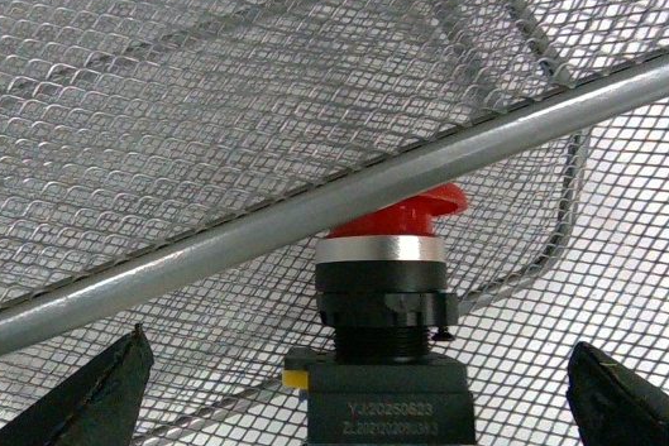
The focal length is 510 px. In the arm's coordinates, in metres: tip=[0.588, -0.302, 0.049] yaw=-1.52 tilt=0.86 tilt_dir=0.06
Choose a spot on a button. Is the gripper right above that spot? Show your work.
Button: pixel (387, 339)
Going straight down, the gripper lands at: (349, 337)
Gap right in the image ≈ 0.008 m
Gap up in the image ≈ 0.000 m
Image right, in the arm's axes = (cos(yaw), sin(yaw)) = (cos(-1.52), sin(-1.52)) = (0.051, -0.999)
Image up, in the arm's axes = (-sin(yaw), cos(yaw)) = (0.999, 0.051)
Move = gap right × image right + gap up × image up = 0.008 × (0.051, -0.999) + 0.000 × (0.999, 0.051) = (0.000, -0.008) m
Goal = tip + move = (0.588, -0.302) + (0.000, -0.008) = (0.588, -0.310) m
Length of the move = √(0.000² + (-0.008)²) = 0.008 m
Lined up (within 0.02 m)? 0.008 < 0.02, so yes
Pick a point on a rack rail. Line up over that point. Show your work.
Rack rail: pixel (281, 225)
Going straight down, the gripper lands at: (349, 337)
Gap right in the image ≈ -0.014 m
Gap up in the image ≈ 0.022 m
Image right, in the arm's axes = (cos(yaw), sin(yaw)) = (cos(-1.52), sin(-1.52)) = (0.051, -0.999)
Image up, in the arm's axes = (-sin(yaw), cos(yaw)) = (0.999, 0.051)
Move = gap right × image right + gap up × image up = -0.014 × (0.051, -0.999) + 0.022 × (0.999, 0.051) = (0.021, 0.015) m
Goal = tip + move = (0.588, -0.302) + (0.021, 0.015) = (0.609, -0.287) m
Length of the move = √(0.021² + 0.015²) = 0.026 m
Already lined up (within 0.02 m)? 0.026 ≥ 0.02, so no
